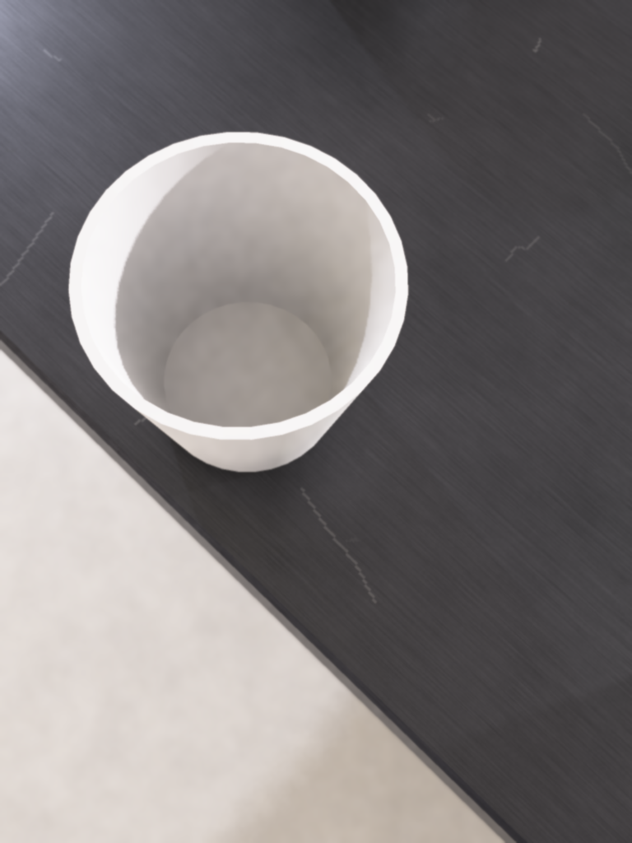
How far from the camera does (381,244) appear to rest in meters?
0.260

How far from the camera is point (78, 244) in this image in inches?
9.94

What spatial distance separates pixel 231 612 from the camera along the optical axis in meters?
1.135

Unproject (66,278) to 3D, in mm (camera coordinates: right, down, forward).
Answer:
(-82, -47, 332)

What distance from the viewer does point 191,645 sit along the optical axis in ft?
3.681

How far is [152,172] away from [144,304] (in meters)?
0.044

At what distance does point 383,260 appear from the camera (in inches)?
10.31

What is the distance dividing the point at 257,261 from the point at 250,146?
0.162 ft

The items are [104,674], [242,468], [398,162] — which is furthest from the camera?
[104,674]

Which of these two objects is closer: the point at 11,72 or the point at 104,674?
the point at 11,72

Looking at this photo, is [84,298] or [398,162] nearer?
[84,298]

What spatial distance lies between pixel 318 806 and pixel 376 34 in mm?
896

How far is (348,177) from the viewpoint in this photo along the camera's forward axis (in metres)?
0.261

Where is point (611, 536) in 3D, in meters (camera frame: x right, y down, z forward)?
(0.091, 0.035, 0.312)

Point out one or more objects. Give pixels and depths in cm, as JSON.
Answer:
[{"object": "cup", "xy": [239, 294], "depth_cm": 32.3}]

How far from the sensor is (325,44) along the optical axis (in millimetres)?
364

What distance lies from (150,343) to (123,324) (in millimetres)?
23

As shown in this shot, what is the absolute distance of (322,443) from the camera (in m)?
0.318
